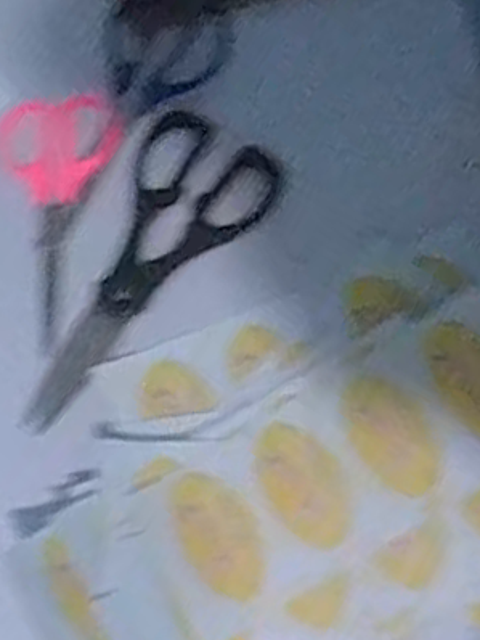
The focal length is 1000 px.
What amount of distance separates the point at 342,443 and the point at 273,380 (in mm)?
46

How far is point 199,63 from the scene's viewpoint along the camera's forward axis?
0.574 m

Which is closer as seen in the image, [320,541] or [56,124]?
[320,541]

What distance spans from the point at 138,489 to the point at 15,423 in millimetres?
79

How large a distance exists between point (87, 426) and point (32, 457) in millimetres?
31

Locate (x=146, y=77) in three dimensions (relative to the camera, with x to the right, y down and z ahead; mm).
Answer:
(-53, -139, 566)

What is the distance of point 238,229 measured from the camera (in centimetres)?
55.2

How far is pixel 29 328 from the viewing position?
1.726ft

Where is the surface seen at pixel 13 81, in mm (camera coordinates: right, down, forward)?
(-131, -138, 566)

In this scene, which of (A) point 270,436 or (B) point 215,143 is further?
(B) point 215,143

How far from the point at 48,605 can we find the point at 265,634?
0.100 metres

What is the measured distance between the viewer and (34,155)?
1.816 feet

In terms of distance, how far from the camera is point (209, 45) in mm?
575

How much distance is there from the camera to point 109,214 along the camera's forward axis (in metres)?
0.542

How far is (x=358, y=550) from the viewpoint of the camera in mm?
495

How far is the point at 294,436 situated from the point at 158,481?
0.232ft

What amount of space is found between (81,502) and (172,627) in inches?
2.73

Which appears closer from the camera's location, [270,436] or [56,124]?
[270,436]

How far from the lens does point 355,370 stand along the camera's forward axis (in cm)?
51.1

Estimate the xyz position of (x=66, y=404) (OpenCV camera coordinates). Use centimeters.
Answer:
(-9.0, 4.3, 51.8)

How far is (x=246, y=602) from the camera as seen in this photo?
1.573ft
